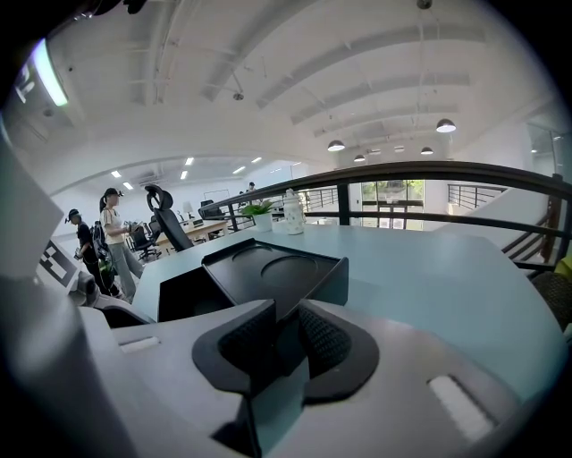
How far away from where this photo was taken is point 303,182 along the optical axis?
0.80 m

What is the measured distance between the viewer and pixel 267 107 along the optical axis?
123.50 inches

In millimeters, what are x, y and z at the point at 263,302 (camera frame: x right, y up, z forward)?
(-16, -51, 91)

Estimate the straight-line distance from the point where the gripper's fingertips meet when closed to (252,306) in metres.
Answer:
0.03

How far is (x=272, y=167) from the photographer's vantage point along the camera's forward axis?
5424 mm

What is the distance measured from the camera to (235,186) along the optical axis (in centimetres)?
513.5

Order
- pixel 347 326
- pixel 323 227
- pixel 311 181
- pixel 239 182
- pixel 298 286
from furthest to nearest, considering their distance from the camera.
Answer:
1. pixel 239 182
2. pixel 311 181
3. pixel 323 227
4. pixel 298 286
5. pixel 347 326

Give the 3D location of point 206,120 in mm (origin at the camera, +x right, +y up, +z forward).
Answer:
(-1797, 2522, 2252)

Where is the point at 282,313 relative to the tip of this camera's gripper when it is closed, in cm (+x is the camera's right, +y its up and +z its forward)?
(0.4, -2.6, 1.3)

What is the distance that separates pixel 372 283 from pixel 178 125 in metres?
3.70

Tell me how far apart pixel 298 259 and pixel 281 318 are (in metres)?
0.11

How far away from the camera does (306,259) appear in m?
0.21

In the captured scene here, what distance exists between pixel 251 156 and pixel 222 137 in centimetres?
95.8

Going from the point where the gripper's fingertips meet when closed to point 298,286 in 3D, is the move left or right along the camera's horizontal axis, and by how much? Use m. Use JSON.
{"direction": "right", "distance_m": 0.022}

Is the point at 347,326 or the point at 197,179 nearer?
the point at 347,326

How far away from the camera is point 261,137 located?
337.0 centimetres

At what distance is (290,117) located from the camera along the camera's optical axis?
12.695ft

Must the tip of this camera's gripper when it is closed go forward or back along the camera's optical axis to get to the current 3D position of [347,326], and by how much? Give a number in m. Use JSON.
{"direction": "back", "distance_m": 0.048}

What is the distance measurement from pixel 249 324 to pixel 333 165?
7.40m

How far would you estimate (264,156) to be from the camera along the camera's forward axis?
381.8 centimetres

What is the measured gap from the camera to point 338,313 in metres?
0.07

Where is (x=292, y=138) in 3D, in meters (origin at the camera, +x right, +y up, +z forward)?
(0.247, 3.294, 4.165)

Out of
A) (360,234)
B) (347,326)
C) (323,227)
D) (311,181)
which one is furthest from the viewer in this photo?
(311,181)

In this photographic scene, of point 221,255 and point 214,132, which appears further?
point 214,132

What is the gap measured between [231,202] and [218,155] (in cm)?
204.6

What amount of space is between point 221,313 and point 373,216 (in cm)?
73.9

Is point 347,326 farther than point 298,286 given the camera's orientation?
No
